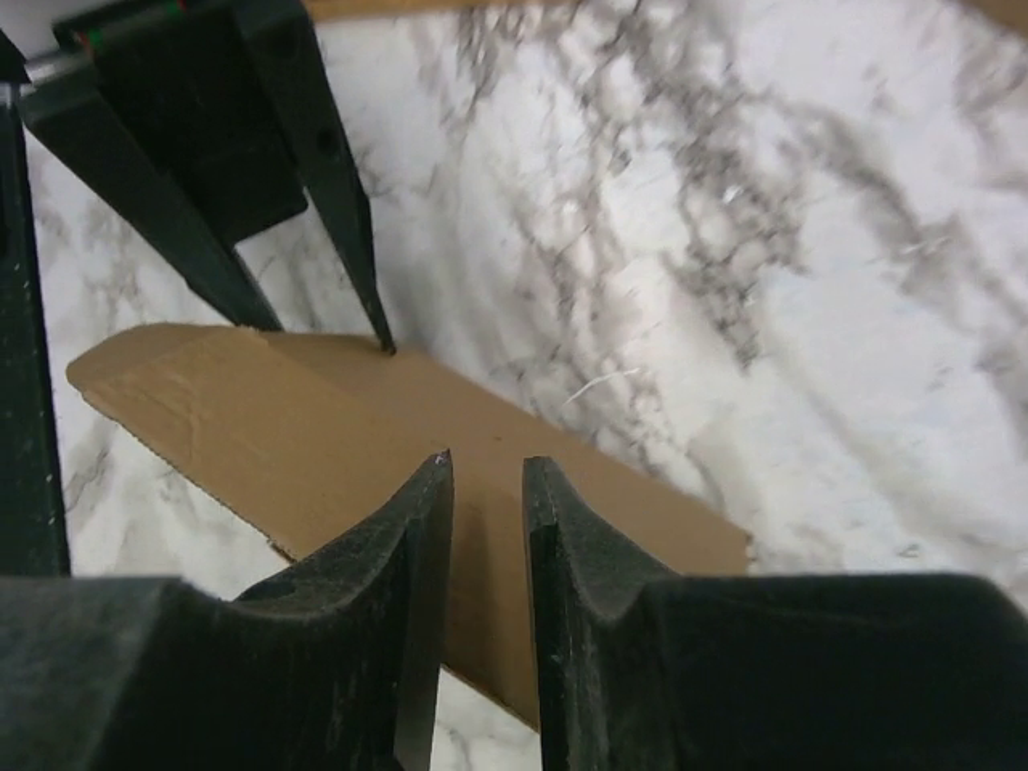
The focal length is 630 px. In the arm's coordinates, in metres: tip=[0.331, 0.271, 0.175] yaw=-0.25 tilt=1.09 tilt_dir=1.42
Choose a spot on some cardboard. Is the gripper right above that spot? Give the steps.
Cardboard: at (301, 429)
Where the gripper would land: (560, 490)
Offset right in the picture ≈ -0.055 m
Offset up in the picture ≈ 0.012 m
Picture right, in the arm's axes = (cos(yaw), sin(yaw)) = (cos(-0.25), sin(-0.25)) = (0.969, -0.247)
Picture up, in the arm's axes = (-sin(yaw), cos(yaw)) = (0.247, 0.969)
Move = offset right * picture right + offset up * picture up = -0.055 * (0.969, -0.247) + 0.012 * (0.247, 0.969) = (-0.050, 0.025) m
Target = tip + move = (0.331, 0.271) + (-0.050, 0.025) = (0.281, 0.296) m
Length of the move = sqrt((-0.050)^2 + 0.025^2) = 0.056 m
Lined up (within 0.02 m)? 0.056 >= 0.02, so no
